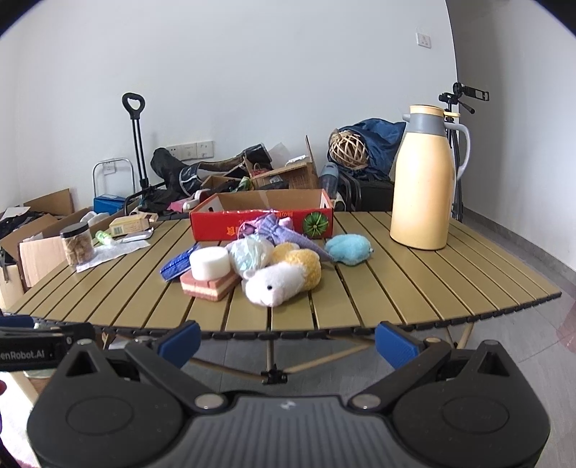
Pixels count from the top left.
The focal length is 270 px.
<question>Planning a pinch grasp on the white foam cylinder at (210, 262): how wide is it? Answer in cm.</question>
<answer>roughly 6.1 centimetres</answer>
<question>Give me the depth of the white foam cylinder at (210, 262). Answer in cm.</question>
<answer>The depth is 37.3 centimetres.</answer>
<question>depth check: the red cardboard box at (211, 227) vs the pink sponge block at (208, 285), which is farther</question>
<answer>Looks like the red cardboard box.</answer>
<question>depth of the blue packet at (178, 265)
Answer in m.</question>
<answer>It's roughly 0.424 metres from the lens.</answer>
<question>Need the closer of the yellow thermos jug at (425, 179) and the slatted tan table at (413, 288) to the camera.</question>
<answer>The slatted tan table is closer to the camera.</answer>
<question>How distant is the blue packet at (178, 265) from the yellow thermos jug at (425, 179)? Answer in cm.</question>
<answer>They're about 49.7 centimetres apart.</answer>
